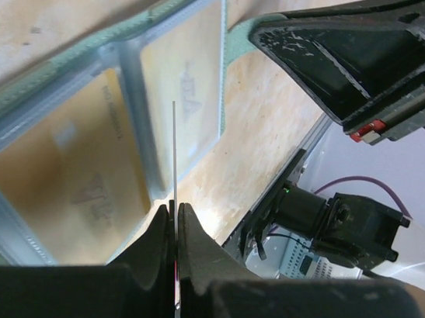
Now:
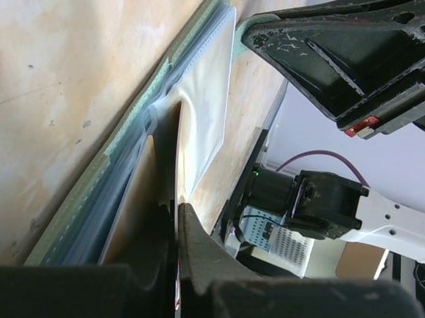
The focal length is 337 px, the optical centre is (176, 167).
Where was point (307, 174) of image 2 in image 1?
[341, 197]
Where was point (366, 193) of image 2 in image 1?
[406, 224]
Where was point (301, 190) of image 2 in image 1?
[333, 212]
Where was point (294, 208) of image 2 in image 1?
[324, 230]
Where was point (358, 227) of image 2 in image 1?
[393, 259]
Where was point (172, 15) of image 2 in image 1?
out of view
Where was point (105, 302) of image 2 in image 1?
on the gripper
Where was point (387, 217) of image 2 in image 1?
out of view
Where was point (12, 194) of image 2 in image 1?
out of view
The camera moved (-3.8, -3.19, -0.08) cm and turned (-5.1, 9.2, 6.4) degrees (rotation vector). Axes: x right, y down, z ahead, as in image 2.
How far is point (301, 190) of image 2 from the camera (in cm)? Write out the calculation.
Same point in image 1: (333, 212)
Lens distortion: small
Without the rotation = (333, 212) rotated by (5.1, -9.2, -6.4) degrees = (273, 166)
Parallax in x = 273 − 301 = -28 px
Pixels from centre = 273 − 176 = 97 px
Depth = (focal length × move right − pixels from centre × move ahead) / parallax = (337 × (-3.8) − 97 × (-0.08)) / (-28) = (-1280.6 − (-7.76)) / (-28) = -1272.84 / (-28) = 45.5 cm
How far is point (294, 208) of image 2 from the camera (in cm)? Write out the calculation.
Same point in image 1: (324, 230)
Lens distortion: small
Without the rotation = (324, 230) rotated by (5.1, -9.2, -6.4) degrees = (266, 184)
Parallax in x = 266 − 294 = -28 px
Pixels from centre = 266 − 176 = 90 px
Depth = (focal length × move right − pixels from centre × move ahead) / parallax = (337 × (-3.8) − 90 × (-0.08)) / (-28) = (-1280.6 − (-7.2)) / (-28) = -1273.4 / (-28) = 45.5 cm
